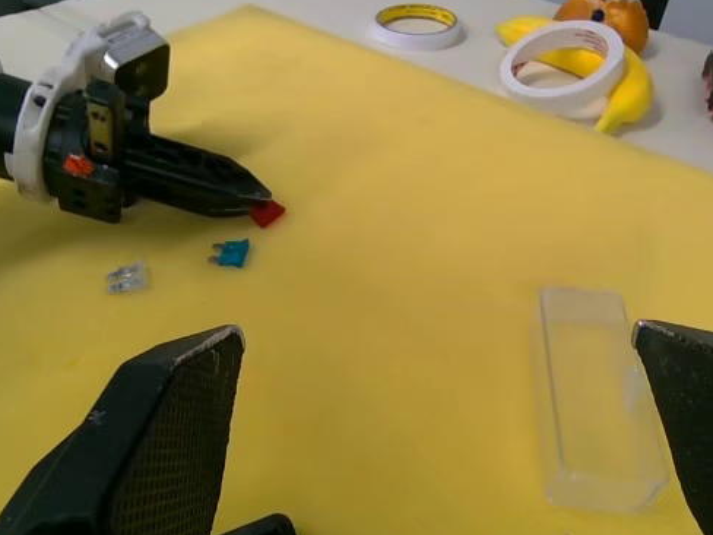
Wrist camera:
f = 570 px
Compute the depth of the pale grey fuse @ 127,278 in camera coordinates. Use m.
0.275 meters.
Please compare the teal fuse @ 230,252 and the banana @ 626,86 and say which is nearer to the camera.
The teal fuse.
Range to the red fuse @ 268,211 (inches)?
12.3 inches.
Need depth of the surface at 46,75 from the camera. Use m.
0.275 meters.
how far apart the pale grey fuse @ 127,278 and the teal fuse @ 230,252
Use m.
0.049 meters.
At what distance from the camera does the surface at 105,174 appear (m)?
0.276 meters.
